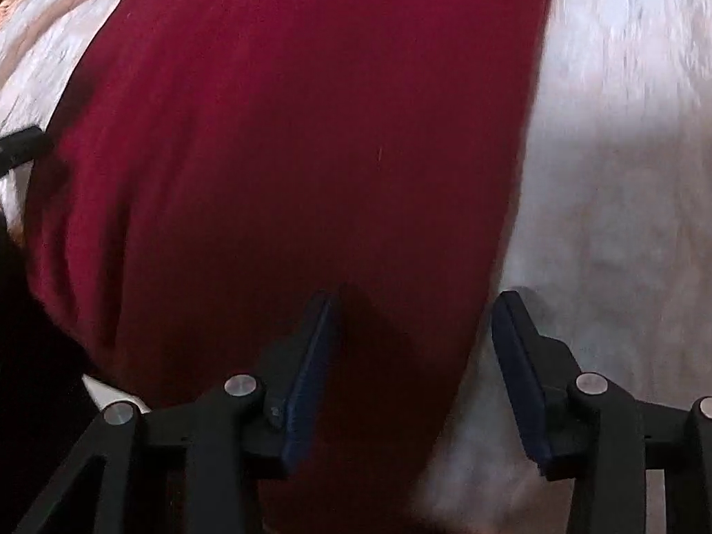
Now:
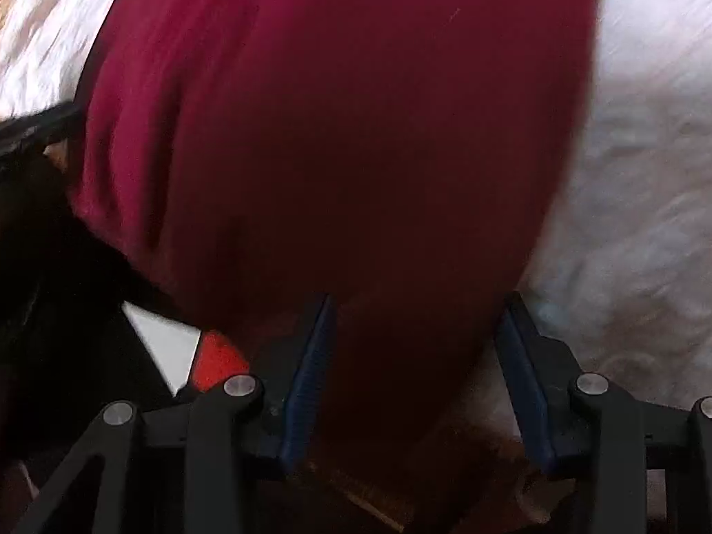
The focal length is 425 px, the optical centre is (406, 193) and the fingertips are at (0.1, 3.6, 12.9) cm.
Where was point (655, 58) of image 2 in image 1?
[582, 175]
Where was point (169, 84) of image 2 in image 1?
[118, 191]
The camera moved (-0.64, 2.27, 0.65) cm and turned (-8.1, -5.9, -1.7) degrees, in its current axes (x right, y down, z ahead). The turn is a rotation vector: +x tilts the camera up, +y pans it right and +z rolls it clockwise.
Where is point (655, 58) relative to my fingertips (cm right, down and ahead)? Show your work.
In image 1: (582, 175)
Lens distortion: too large to triangulate
Estimated depth ≈ 11.3 cm
Right of the camera ≈ 7.9 cm
Down from the camera ≈ -4.3 cm
Offset = (right, down, depth) - fingertips = (7.9, -4.3, 11.3) - (0.1, 3.6, 12.9) = (7.8, -7.9, -1.6) cm
Between the fingers? no
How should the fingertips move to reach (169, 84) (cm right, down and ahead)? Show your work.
In image 1: (118, 191)
Lens distortion: too large to triangulate
Estimated depth ≈ 19.0 cm
Right of the camera ≈ -12.3 cm
Down from the camera ≈ -5.7 cm
Offset = (right, down, depth) - fingertips = (-12.3, -5.7, 19.0) - (0.1, 3.6, 12.9) = (-12.4, -9.3, 6.1) cm
Between the fingers? no
